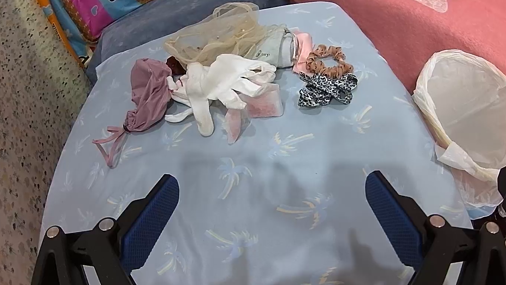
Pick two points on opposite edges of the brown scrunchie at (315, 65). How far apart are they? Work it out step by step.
True span ≈ 7.0 cm
Edge pixels: (307, 58), (351, 64)
Apparent span = sqrt((351 - 307)^2 + (64 - 58)^2) = 44 px
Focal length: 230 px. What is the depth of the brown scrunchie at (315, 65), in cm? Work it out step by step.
Distance from the camera = focal length * true span / apparent span = 230 * 7.0 / 44 = 36.6 cm
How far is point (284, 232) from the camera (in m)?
0.205
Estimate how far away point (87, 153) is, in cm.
32.1
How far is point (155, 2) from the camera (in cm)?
84.6
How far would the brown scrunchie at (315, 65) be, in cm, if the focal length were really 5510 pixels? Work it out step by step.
Distance from the camera = focal length * true span / apparent span = 5510 * 7.0 / 44 = 876.6 cm
